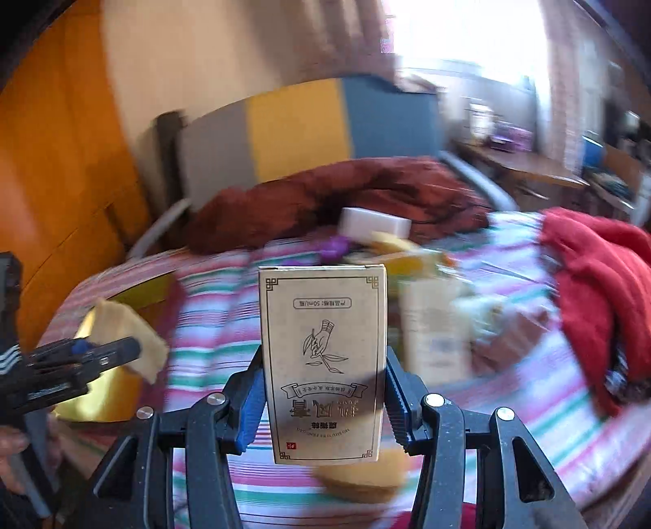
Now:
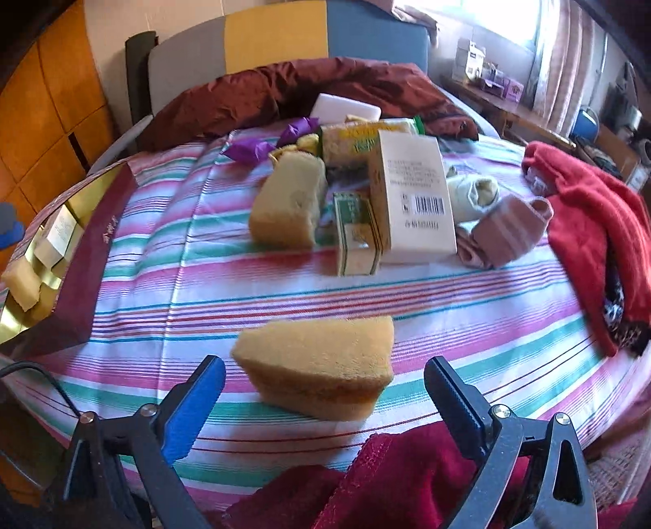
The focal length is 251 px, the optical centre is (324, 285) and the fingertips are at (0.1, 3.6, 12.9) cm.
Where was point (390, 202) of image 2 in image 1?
[417, 348]
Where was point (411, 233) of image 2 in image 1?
[432, 373]
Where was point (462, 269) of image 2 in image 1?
[474, 381]
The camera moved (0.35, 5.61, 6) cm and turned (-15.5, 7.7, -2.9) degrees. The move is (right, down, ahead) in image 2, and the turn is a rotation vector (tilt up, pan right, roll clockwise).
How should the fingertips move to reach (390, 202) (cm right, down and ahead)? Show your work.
In image 1: (417, 348)
Lens distortion: too large to triangulate
Depth by eye: about 15.5 cm
Right of the camera: about 4.4 cm
Down from the camera: about -5.5 cm
From the fingertips = (right, down, depth) - fingertips = (4.4, -5.5, 15.5) - (0.1, 3.6, 12.9) = (4.3, -9.1, 2.6) cm
Is that point where the fingertips would close? no
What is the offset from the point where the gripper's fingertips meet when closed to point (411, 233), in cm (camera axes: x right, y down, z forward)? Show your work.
In image 1: (432, 373)
Lens distortion: too large to triangulate
Depth by eye: about 15.3 cm
Right of the camera: about 5.7 cm
Down from the camera: about -3.3 cm
From the fingertips = (right, down, depth) - fingertips = (5.7, -3.3, 15.3) - (0.1, 3.6, 12.9) = (5.6, -6.9, 2.4) cm
Is that point where the fingertips would close? no
